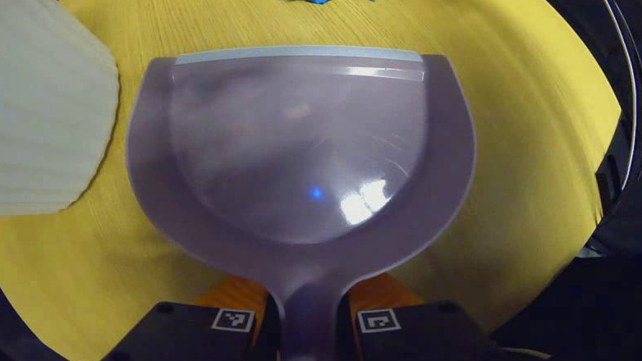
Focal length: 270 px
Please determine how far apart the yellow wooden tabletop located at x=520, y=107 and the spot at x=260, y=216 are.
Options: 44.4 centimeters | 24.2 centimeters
24.2 centimeters

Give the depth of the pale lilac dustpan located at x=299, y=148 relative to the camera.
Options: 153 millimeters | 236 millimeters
153 millimeters

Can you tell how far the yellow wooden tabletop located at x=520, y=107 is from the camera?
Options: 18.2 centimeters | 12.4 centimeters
18.2 centimeters

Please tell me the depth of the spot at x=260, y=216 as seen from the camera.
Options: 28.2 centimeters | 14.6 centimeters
14.6 centimeters

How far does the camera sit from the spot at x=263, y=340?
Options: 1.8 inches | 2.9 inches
2.9 inches

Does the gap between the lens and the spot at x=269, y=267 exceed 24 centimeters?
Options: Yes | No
No

